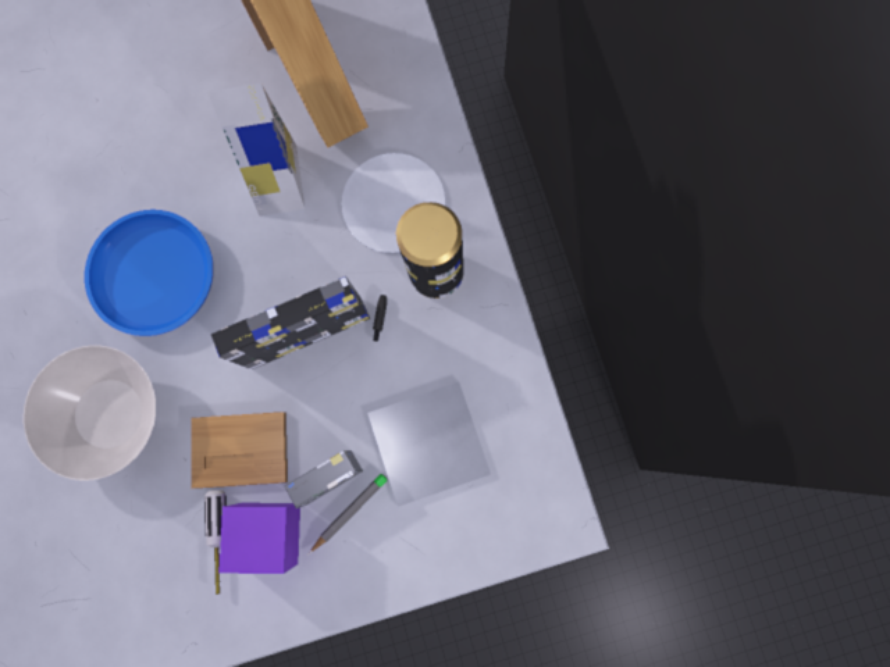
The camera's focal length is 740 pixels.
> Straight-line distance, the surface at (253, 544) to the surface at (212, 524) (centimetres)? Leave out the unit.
6.3
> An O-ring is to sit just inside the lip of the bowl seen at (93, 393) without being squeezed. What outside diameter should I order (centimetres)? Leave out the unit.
11.9
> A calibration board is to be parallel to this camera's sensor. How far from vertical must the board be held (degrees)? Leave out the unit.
81
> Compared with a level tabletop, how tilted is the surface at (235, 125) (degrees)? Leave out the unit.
62
